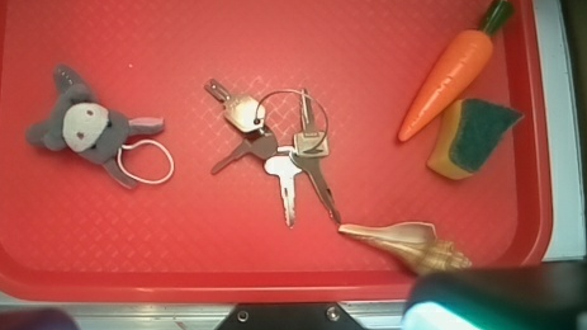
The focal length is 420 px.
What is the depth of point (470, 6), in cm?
30.5
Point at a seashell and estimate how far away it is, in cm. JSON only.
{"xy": [408, 243], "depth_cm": 28.0}
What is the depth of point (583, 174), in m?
0.298
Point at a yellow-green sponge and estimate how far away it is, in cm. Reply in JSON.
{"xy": [469, 136], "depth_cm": 28.1}
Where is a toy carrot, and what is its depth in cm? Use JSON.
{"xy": [448, 80], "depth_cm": 28.5}
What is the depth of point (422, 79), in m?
0.298
